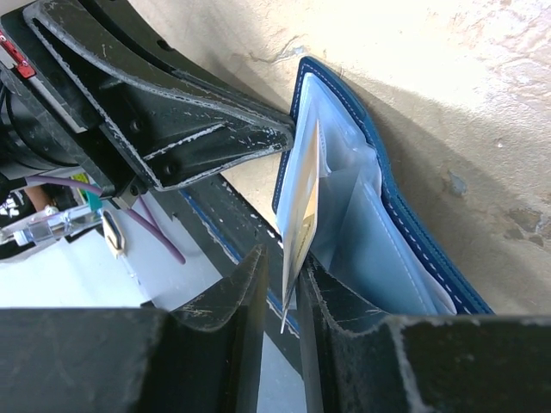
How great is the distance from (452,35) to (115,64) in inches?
5.25

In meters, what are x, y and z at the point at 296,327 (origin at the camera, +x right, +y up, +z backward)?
(0.011, -0.088, -0.257)

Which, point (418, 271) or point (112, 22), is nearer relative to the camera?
point (418, 271)

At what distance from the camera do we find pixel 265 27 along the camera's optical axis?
0.572ft

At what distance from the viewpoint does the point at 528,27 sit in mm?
95

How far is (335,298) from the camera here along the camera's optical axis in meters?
0.088

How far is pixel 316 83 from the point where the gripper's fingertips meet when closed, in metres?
0.078

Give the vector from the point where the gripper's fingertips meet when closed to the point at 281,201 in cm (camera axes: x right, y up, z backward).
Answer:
(0.1, 2.4, -4.8)

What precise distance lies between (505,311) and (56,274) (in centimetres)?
300.2

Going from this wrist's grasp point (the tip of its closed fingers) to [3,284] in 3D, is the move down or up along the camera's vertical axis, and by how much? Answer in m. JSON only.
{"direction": "down", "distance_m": 0.497}

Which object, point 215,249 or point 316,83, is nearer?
point 316,83

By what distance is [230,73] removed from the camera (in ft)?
0.699

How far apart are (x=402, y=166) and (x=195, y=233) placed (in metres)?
0.257

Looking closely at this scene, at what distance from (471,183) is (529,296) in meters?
0.046

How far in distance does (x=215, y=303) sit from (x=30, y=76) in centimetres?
13.5

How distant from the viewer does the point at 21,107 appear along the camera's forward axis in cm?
17.2

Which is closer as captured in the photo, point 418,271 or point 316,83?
point 418,271

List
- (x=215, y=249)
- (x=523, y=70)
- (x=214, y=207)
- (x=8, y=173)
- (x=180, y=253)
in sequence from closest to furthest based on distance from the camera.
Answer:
1. (x=523, y=70)
2. (x=8, y=173)
3. (x=214, y=207)
4. (x=215, y=249)
5. (x=180, y=253)

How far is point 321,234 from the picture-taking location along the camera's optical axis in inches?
5.26

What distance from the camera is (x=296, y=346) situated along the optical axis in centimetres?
26.8

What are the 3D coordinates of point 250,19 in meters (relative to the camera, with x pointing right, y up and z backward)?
(-0.017, 0.104, -0.181)

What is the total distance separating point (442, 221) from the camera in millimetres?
137

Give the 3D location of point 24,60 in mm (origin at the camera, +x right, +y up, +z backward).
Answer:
(-106, 62, -138)

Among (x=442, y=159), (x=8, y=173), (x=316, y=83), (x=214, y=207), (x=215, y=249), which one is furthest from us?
(x=215, y=249)

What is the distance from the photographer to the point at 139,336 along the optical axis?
0.038m

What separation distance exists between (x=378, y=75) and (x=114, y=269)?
2857 mm

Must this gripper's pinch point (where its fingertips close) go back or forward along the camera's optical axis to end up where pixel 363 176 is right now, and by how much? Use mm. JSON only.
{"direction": "back", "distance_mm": 25}
